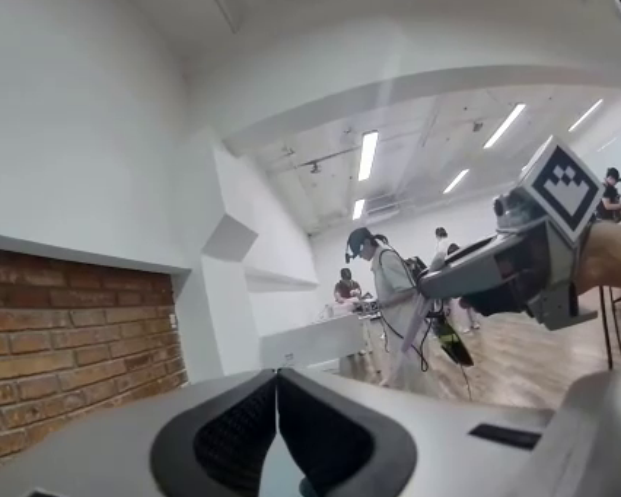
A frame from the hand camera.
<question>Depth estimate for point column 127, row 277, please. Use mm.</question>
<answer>approx. 617 mm</answer>
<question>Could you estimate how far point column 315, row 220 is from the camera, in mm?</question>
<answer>approx. 5176 mm</answer>
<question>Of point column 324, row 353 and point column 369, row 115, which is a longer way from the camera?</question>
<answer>point column 369, row 115</answer>
